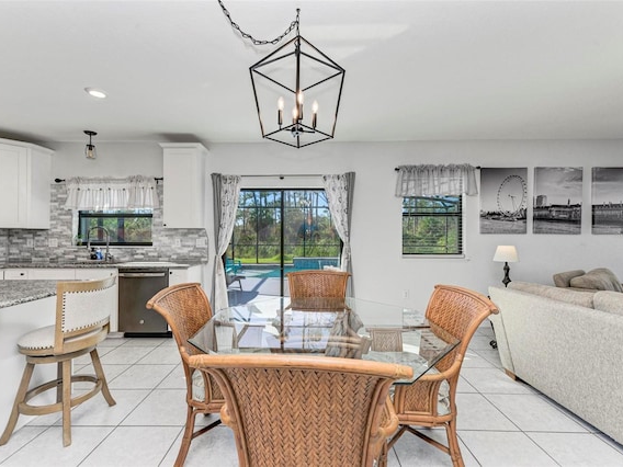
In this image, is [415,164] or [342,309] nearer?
[342,309]

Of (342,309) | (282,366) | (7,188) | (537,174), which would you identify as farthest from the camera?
(537,174)

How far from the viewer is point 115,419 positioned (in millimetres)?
2010

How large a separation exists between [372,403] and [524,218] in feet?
14.6

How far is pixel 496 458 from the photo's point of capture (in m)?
1.75

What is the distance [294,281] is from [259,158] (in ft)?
7.06

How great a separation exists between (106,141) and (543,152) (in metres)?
5.99

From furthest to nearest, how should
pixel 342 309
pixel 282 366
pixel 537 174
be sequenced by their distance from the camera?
pixel 537 174, pixel 342 309, pixel 282 366

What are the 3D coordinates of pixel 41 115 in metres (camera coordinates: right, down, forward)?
(-2.95, -1.28, 3.22)

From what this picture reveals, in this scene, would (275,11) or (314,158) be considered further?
(314,158)

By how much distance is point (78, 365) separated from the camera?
112 inches

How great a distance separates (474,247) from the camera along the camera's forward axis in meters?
4.27

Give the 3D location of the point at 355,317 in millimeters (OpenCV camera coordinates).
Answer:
(312, 598, 2184)

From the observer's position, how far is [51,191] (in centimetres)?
404

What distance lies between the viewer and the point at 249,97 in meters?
2.85

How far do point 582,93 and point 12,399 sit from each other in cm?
501

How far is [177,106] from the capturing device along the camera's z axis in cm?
305

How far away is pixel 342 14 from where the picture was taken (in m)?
1.79

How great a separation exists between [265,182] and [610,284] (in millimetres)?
4159

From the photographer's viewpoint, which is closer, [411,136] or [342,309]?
[342,309]

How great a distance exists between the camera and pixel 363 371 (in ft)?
2.35

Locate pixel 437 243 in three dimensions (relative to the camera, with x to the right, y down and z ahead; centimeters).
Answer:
(176, 15, 435)

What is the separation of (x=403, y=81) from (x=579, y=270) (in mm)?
3370
